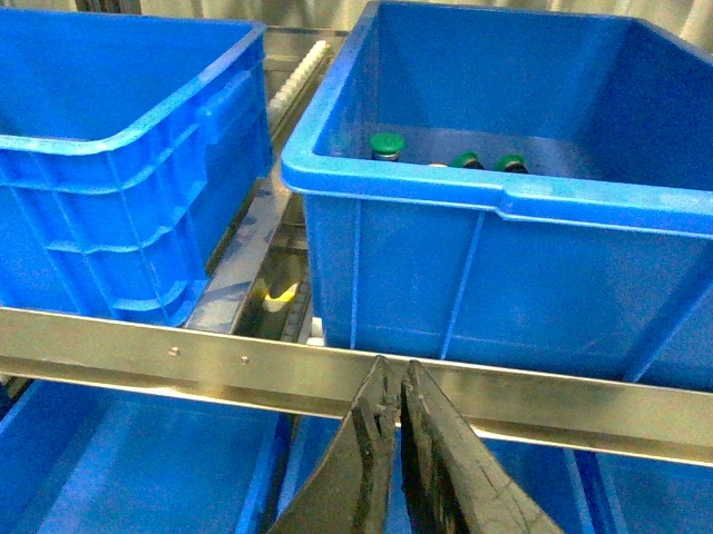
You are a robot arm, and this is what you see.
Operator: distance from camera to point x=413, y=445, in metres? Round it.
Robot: Approximately 0.08 m.
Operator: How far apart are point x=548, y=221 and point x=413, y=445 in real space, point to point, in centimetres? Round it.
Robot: Approximately 18 cm.
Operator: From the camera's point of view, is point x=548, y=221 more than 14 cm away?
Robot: Yes.
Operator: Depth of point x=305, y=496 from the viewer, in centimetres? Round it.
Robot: Approximately 6 cm.
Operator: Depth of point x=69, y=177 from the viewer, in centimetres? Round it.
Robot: Approximately 27 cm.
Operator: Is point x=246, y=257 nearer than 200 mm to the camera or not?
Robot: No.
